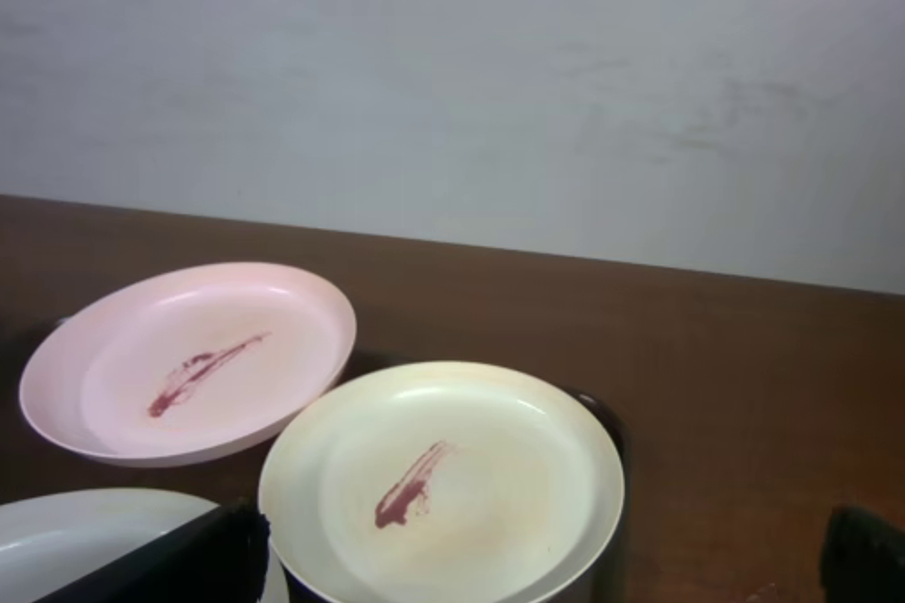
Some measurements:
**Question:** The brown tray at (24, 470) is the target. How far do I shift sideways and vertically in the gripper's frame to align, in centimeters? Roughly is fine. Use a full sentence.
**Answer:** Aligning the claw with the brown tray at (24, 470) in the end effector's frame takes 27 centimetres left and 13 centimetres down.

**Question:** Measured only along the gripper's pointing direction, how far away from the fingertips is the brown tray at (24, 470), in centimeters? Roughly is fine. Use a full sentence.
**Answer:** The axial distance from the jaws to the brown tray at (24, 470) is 17 centimetres.

